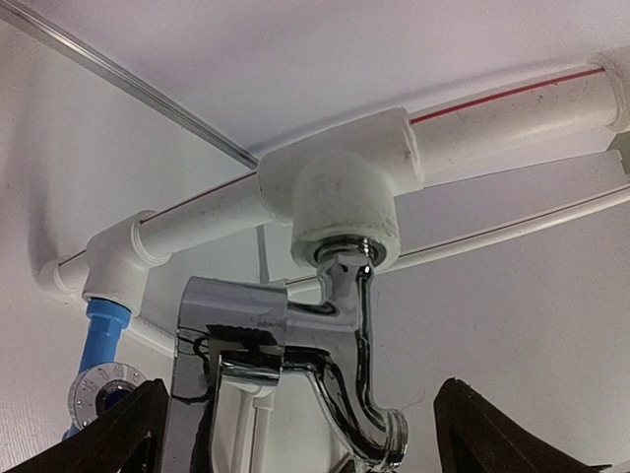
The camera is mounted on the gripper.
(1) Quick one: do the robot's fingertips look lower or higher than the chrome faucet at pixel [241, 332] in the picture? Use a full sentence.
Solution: In the picture, the robot's fingertips appear lower than the chrome faucet at pixel [241, 332].
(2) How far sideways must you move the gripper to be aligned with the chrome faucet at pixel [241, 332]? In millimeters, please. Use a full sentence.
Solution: The off-center distance of the chrome faucet at pixel [241, 332] from the gripper centerline is 19 mm left.
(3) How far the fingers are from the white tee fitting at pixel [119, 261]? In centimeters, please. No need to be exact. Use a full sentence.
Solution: Measured from the fingertips, the white tee fitting at pixel [119, 261] is 15 cm away.
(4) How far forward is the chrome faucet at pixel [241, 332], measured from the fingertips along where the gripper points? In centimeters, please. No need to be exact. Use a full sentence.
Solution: The along-axis distance from the fingertips to the chrome faucet at pixel [241, 332] works out to 1 cm.
